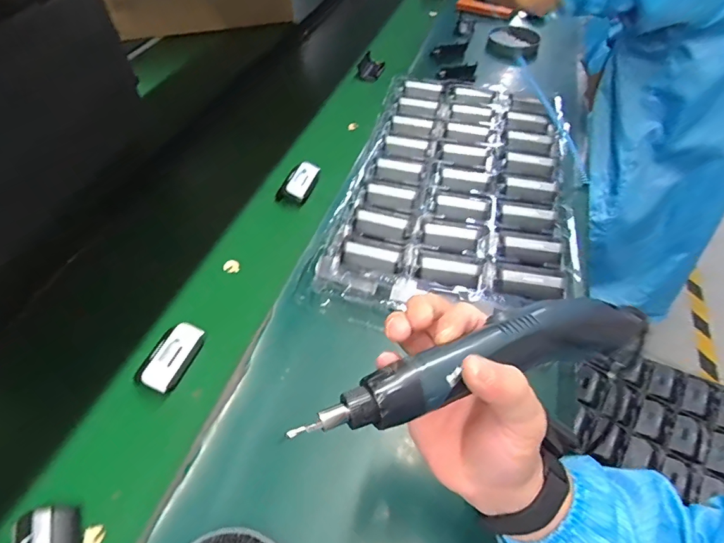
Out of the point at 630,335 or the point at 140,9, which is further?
the point at 140,9

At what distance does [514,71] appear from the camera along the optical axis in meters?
0.954

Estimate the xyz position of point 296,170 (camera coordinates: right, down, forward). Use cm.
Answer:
(-10.0, -15.5, 68.6)

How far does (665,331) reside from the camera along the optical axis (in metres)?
1.302

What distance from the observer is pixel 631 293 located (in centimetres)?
91.7

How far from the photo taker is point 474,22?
103.5 cm

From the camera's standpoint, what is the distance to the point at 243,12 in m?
1.168

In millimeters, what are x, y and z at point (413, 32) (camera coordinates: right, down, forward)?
(131, -606, 1135)

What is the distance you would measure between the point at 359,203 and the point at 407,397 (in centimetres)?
38.8

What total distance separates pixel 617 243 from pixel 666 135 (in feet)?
0.676

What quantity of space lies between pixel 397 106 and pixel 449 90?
0.110m

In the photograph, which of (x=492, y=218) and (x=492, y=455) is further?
(x=492, y=218)

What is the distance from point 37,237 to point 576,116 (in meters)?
0.879

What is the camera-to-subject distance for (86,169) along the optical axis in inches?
24.40

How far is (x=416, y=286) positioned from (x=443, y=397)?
269mm

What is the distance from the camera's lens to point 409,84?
0.789 meters

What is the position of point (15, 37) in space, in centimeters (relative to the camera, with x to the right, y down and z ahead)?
(-41.4, -28.0, 53.5)

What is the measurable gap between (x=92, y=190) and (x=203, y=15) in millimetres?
771

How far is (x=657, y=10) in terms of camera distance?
633mm

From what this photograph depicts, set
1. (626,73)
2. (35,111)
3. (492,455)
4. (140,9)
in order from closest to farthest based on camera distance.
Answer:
(492,455), (35,111), (626,73), (140,9)

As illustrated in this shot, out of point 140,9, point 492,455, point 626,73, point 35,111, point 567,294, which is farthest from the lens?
point 140,9

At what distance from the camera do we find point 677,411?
0.828m

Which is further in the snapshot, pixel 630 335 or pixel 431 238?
pixel 431 238
